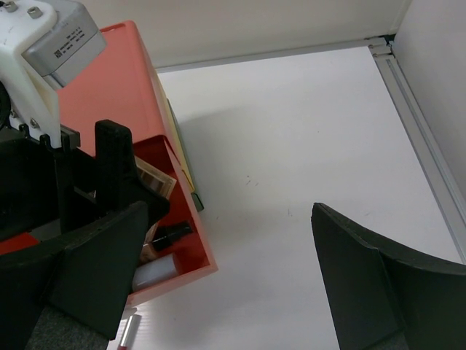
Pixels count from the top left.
- If grasping right here misses the white tube, should the retry be further to the left or right in the camera view?
- left
- To set a sponge in the same half of the image as the white tube, should the robot put it in the right or left half?
- left
